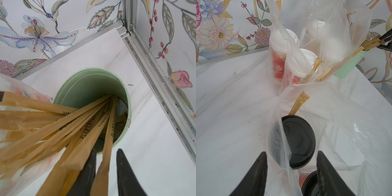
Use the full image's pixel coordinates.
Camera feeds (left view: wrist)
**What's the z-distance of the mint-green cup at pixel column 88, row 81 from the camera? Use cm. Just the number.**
18.4

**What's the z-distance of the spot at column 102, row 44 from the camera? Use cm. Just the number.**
34.0

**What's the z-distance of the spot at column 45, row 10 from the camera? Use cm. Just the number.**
29.2

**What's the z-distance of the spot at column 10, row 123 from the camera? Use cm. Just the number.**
10.7

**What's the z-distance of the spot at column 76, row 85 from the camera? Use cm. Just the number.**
17.7

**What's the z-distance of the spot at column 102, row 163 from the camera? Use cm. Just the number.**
8.8

